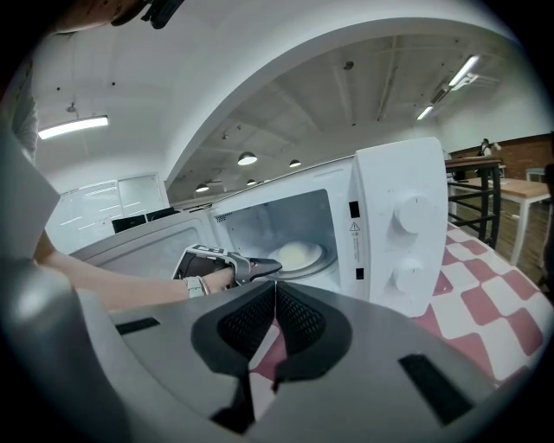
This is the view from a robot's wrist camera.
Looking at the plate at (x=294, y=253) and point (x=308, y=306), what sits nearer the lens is point (x=308, y=306).
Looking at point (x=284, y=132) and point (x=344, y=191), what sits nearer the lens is point (x=344, y=191).
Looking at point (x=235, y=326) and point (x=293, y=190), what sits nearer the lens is point (x=235, y=326).
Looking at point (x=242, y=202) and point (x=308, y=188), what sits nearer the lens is point (x=308, y=188).
